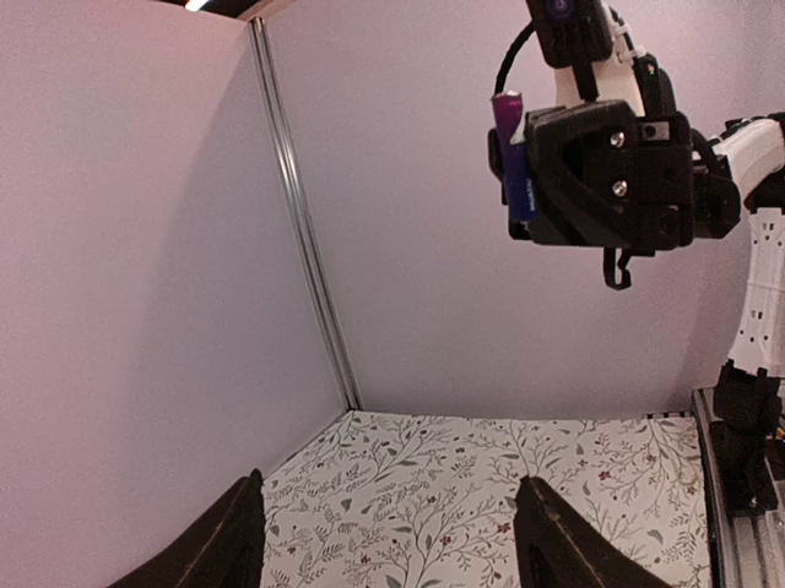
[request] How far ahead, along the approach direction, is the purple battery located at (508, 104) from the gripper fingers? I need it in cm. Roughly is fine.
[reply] 7 cm
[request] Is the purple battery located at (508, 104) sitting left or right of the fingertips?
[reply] right
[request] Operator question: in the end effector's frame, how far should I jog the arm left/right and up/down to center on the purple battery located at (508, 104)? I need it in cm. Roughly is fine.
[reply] 4 cm right / 9 cm up
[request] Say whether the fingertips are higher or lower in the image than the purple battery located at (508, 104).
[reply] lower
